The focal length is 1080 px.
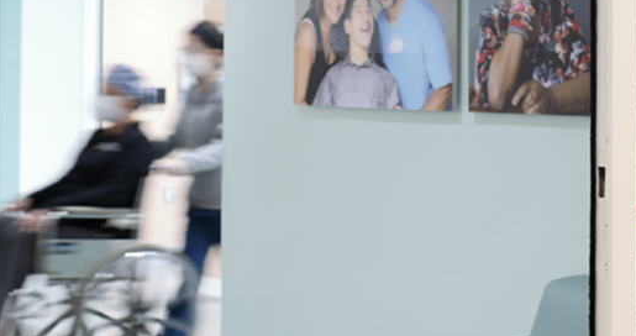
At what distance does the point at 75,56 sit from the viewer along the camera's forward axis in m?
7.47

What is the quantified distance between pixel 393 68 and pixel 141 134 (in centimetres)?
177

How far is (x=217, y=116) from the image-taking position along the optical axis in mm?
5015

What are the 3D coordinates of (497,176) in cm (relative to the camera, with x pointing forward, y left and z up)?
(321, -54, -3)

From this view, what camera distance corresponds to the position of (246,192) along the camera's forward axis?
13.2 ft

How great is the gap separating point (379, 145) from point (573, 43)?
85cm

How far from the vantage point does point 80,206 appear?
478 cm

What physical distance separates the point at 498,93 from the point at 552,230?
432 mm

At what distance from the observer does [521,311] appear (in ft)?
10.4

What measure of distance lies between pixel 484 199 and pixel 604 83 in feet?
4.55

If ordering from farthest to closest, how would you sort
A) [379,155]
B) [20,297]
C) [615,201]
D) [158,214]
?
[158,214]
[20,297]
[379,155]
[615,201]

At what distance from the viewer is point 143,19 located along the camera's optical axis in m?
7.20

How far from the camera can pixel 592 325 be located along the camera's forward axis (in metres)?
1.94

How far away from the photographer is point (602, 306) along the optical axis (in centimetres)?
192

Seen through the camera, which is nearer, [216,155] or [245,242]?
[245,242]

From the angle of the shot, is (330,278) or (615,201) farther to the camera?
(330,278)

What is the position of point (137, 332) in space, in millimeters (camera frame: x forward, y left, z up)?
(4852, 785, -720)

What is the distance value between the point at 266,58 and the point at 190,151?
1249 millimetres

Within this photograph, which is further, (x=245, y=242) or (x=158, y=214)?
(x=158, y=214)

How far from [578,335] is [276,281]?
1475mm

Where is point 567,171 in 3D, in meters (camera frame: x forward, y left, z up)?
(3.01, -0.71, -0.01)

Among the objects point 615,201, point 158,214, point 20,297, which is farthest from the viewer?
point 158,214

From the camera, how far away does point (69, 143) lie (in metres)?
7.63
